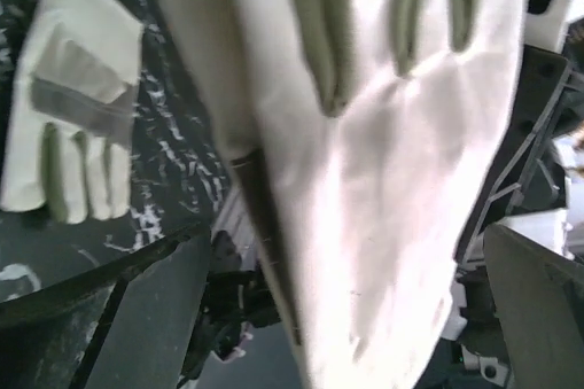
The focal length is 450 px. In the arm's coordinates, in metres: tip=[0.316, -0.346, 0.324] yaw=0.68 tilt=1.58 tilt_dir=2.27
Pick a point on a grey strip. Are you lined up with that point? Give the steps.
Grey strip: pixel (108, 122)
Spot straight below the gripper: left of the picture
Error right in the picture ≈ 0.105 m
Error up in the picture ≈ 0.261 m
Picture right, in the arm's axes = (cos(yaw), sin(yaw)) = (cos(0.68), sin(0.68)) = (0.778, 0.629)
Picture up, in the arm's axes = (-sin(yaw), cos(yaw)) = (-0.629, 0.778)
Move = error right × picture right + error up × picture up = 0.105 × (0.778, 0.629) + 0.261 × (-0.629, 0.778) = (-0.082, 0.269) m
Target = tip + move = (0.316, -0.346) + (-0.082, 0.269) = (0.234, -0.077) m
Distance to move = √((-0.082)² + 0.269²) = 0.281 m
Lined up (within 0.02 m)? 0.281 ≥ 0.02, so no
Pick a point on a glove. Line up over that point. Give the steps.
Glove: pixel (77, 72)
Spot straight below the gripper: left of the picture
Error right in the picture ≈ 0.043 m
Error up in the picture ≈ 0.257 m
Picture right, in the arm's axes = (cos(yaw), sin(yaw)) = (cos(0.68), sin(0.68)) = (0.778, 0.629)
Picture up, in the arm's axes = (-sin(yaw), cos(yaw)) = (-0.629, 0.778)
Move = error right × picture right + error up × picture up = 0.043 × (0.778, 0.629) + 0.257 × (-0.629, 0.778) = (-0.128, 0.227) m
Target = tip + move = (0.316, -0.346) + (-0.128, 0.227) = (0.188, -0.119) m
Distance to move = √((-0.128)² + 0.227²) = 0.261 m
Lined up before moving (within 0.02 m)? 0.261 ≥ 0.02, so no
